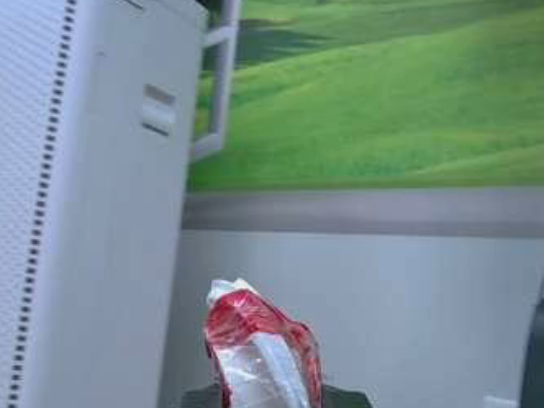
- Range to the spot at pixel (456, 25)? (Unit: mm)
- ~1161 mm
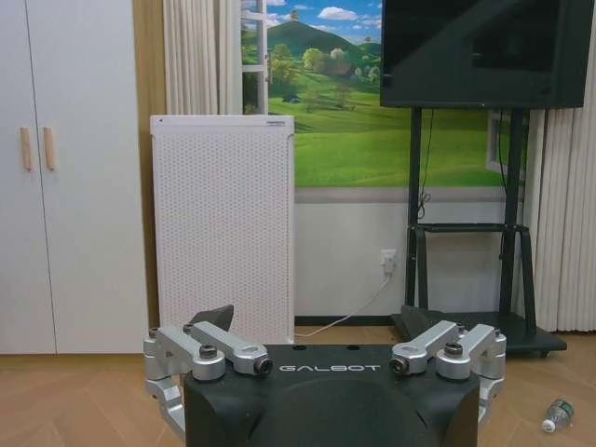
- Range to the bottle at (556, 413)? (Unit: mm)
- ~1181 mm
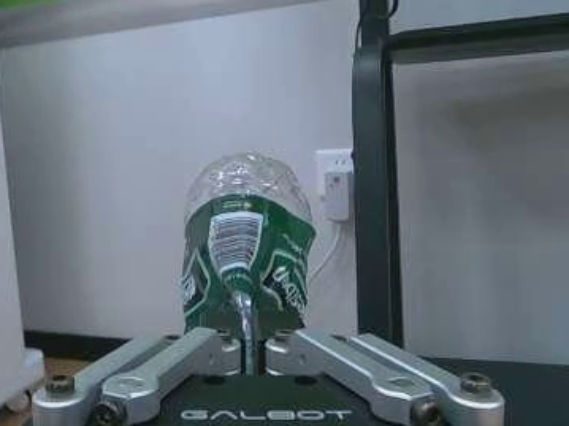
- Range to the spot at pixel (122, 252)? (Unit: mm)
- ~1229 mm
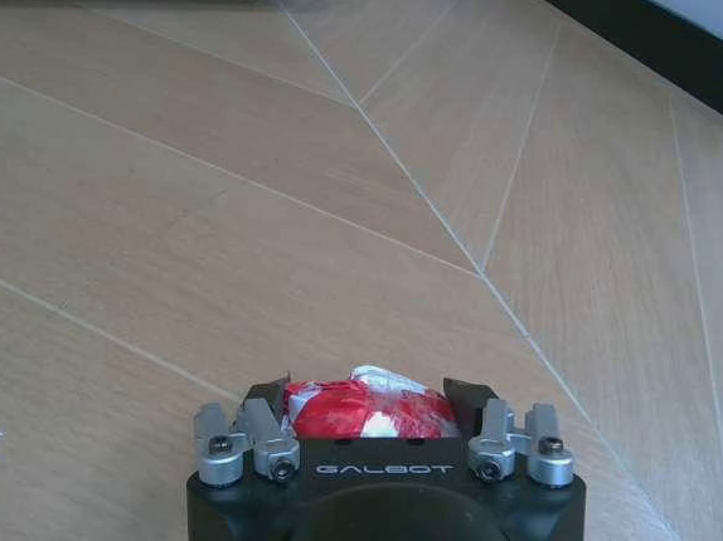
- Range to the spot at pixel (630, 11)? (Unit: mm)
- ~703 mm
